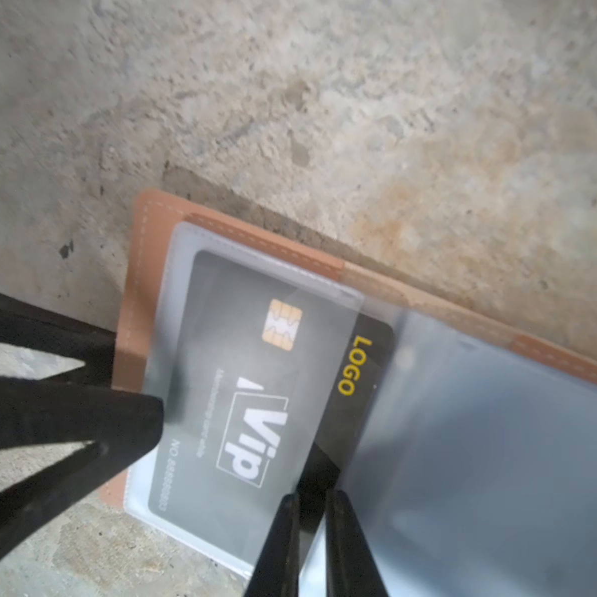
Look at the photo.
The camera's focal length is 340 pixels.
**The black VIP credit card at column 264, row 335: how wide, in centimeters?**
From the image, the width of the black VIP credit card at column 264, row 335 is estimated at 5cm.

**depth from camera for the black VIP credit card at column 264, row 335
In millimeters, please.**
Looking through the camera, the black VIP credit card at column 264, row 335 is about 93mm away.

